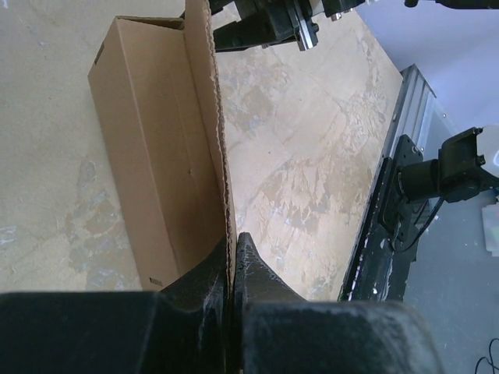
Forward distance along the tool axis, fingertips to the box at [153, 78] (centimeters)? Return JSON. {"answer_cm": 9.2}
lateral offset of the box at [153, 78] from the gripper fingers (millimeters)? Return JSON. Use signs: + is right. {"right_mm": -52}
